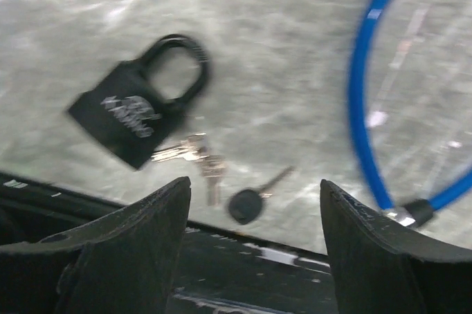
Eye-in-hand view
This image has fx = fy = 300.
<question>From the camera's view, does putting your hand on the left side of the black padlock and pushing move the black padlock toward the key @ x=213, y=167?
A. yes
B. no</question>
<answer>A</answer>
<question>If the gripper were lined up over the key @ x=213, y=167 but meant to reach the black padlock, which way should it shift in the image, left or right?
A. right
B. left</question>
<answer>B</answer>
<question>Tearing strips off a print of this image starting at its top, which of the black padlock or the key @ x=213, y=167 is torn away first?
A. the key
B. the black padlock</question>
<answer>B</answer>
